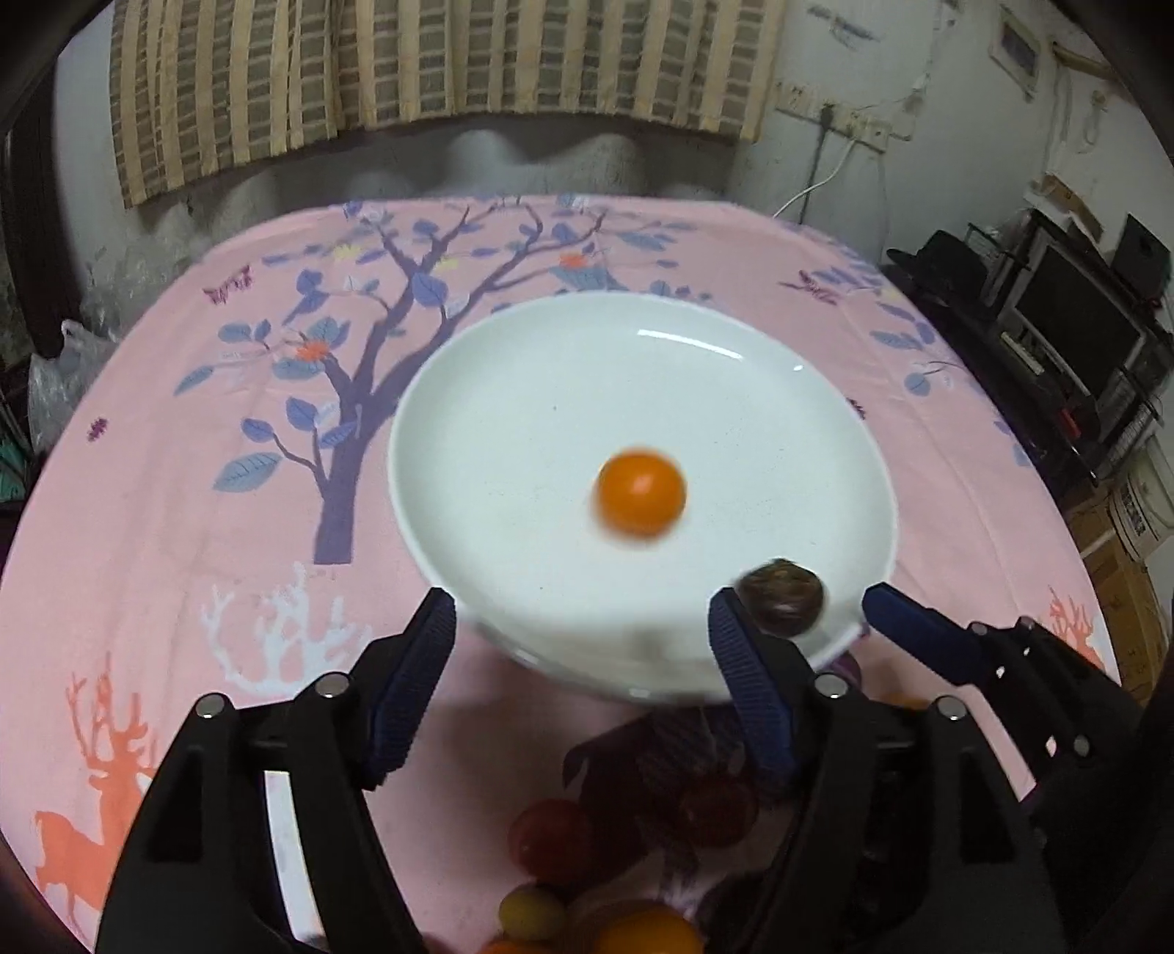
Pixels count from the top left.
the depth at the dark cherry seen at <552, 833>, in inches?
The depth is 4.3 inches.
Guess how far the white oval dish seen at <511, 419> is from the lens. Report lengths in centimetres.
About 24.1 centimetres from the camera.
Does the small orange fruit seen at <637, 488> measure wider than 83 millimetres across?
nope
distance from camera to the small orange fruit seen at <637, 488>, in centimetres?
That's 17.7 centimetres.
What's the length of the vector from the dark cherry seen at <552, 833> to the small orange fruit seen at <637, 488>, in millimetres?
roughly 130 millimetres
